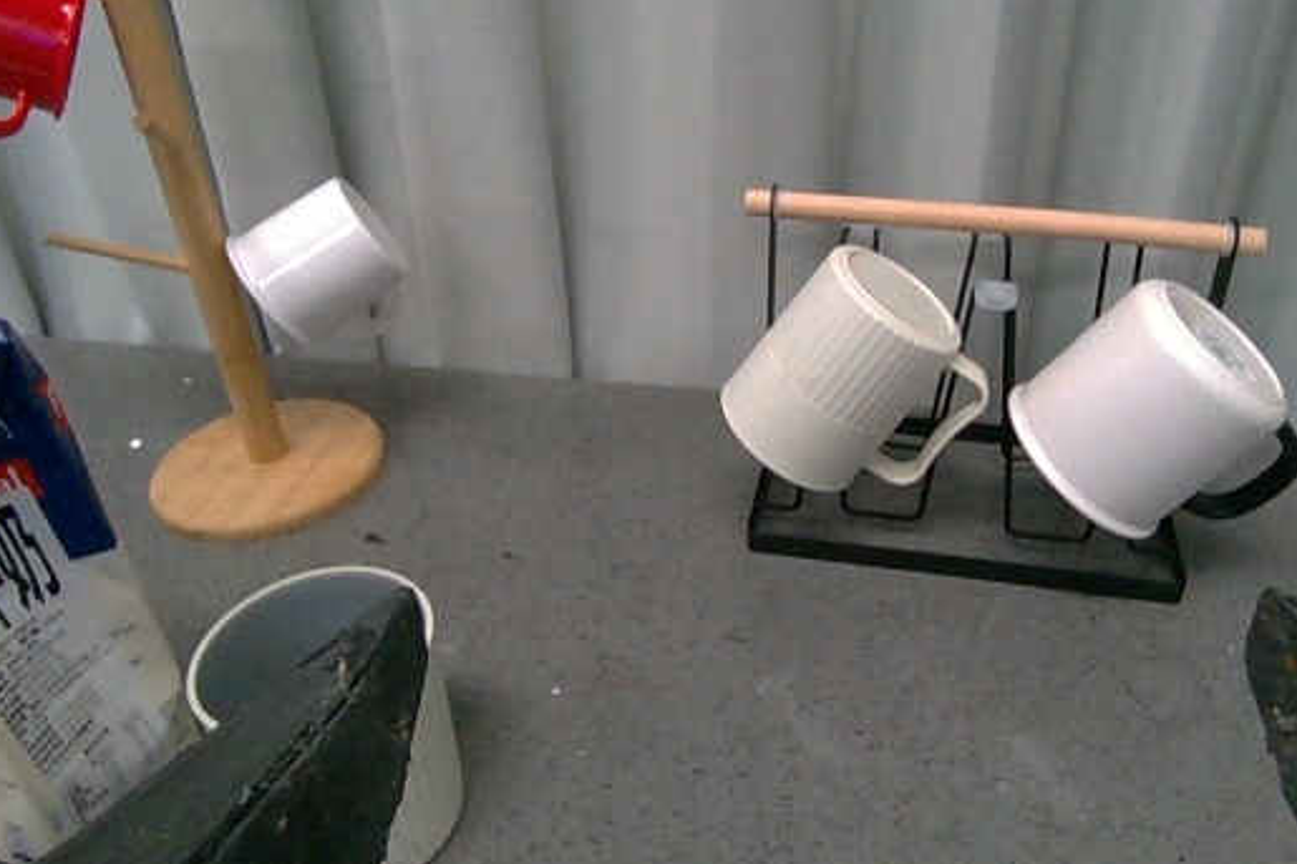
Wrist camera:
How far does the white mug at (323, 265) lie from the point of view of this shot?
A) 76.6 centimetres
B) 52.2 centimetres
B
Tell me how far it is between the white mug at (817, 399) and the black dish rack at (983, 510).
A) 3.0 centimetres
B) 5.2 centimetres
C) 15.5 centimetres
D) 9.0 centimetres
C
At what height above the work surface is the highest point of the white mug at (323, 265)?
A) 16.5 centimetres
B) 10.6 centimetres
A
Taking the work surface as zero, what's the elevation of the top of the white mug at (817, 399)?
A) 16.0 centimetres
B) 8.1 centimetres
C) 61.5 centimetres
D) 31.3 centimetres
A
